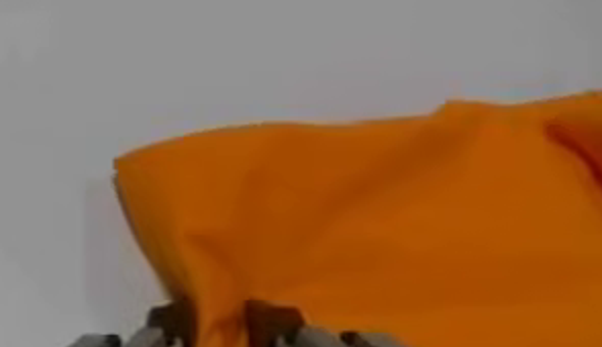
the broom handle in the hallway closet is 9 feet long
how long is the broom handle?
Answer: it's 9 feet long.
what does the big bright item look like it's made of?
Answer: it looks like some kind of soft, thin fabric.
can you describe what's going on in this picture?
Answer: a piece of orange fabric is spread across a plain grey surface, with some folds and creases in it. at the bottom edge there are dark and grey gripper parts, and the fabric is bunched up between them. the picture is a bit blurry.
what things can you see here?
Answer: orange cloth, grey surface, gripper tips
camera to the point at (37,160) distance pls
[inches] Reply in plain English.
Answer: That's 9.6 inches.
Camera-to-point at (339,272) range in inches? Reply in plain English.
Answer: The camera is 10.7 inches from the point at (339,272).
Guess how far the orange cloth at (490,268) is from the lens. [inches] Reply in plain English.
Answer: Somewhere near 11.1 inches.
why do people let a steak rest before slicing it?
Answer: resting it helps the meat hold on to its juices when you cut it.
